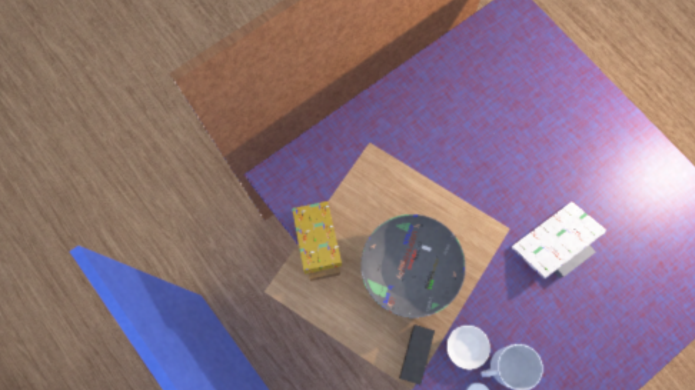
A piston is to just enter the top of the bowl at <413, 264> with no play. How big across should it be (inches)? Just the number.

8.7

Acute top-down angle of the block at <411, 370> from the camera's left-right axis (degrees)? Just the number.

73

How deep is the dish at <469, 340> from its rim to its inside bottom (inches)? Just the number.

0.8

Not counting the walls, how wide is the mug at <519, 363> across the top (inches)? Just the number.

3.5

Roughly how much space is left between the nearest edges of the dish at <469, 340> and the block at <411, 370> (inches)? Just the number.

1.3

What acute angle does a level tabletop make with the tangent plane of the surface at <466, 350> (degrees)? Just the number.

0

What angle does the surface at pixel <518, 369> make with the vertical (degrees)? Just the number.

89

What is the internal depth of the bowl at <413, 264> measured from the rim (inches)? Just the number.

2.3

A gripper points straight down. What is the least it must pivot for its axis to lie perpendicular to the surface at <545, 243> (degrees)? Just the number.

20

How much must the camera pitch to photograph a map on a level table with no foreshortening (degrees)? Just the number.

18

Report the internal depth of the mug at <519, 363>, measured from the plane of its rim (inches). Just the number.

2.8

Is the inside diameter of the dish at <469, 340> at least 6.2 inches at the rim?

no

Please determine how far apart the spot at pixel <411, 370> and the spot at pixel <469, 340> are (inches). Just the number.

5.9

